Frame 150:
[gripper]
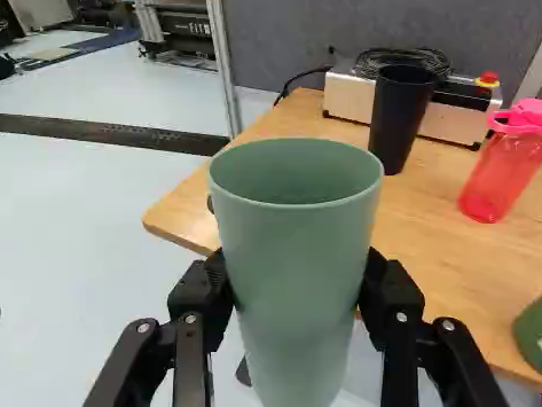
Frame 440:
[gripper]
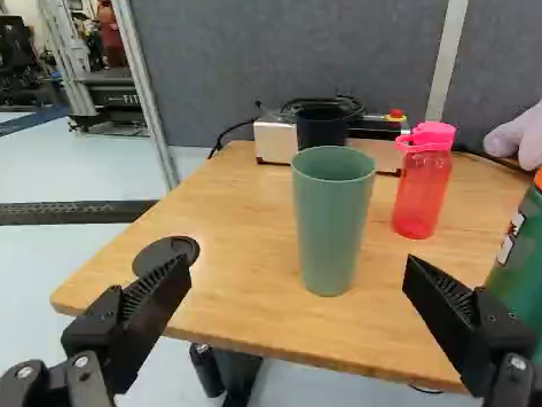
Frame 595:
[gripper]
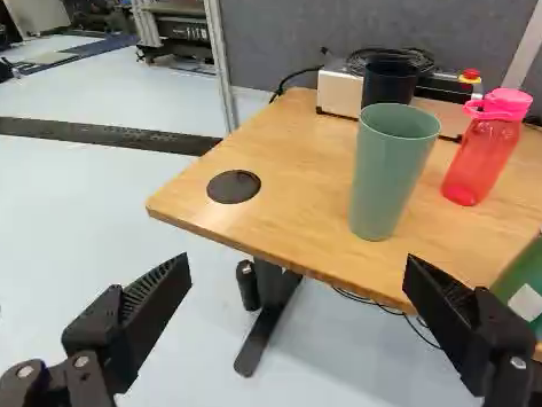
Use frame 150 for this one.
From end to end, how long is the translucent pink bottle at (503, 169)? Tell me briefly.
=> Roughly 0.177 meters at its longest.
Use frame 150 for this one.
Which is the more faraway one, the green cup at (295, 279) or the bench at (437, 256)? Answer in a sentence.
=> The farther one is the bench.
